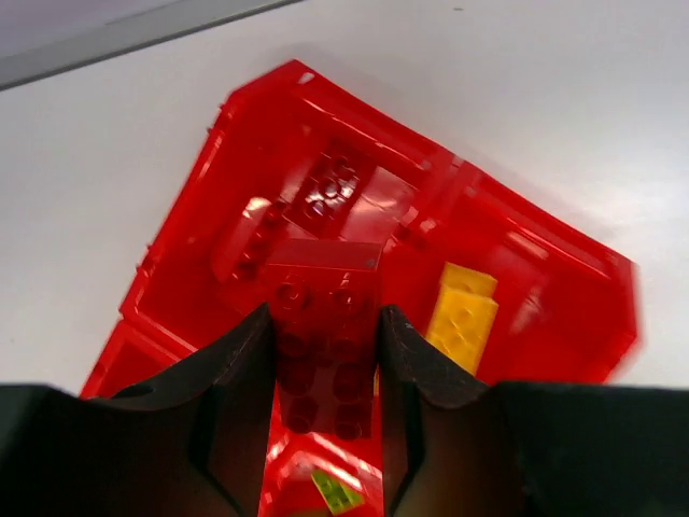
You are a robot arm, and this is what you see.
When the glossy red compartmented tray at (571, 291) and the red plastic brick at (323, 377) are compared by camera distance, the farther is the glossy red compartmented tray.
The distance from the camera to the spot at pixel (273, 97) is twenty-four centimetres.
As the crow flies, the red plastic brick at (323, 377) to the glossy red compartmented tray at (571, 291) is twenty centimetres.
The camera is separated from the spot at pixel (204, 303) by twenty-eight centimetres.
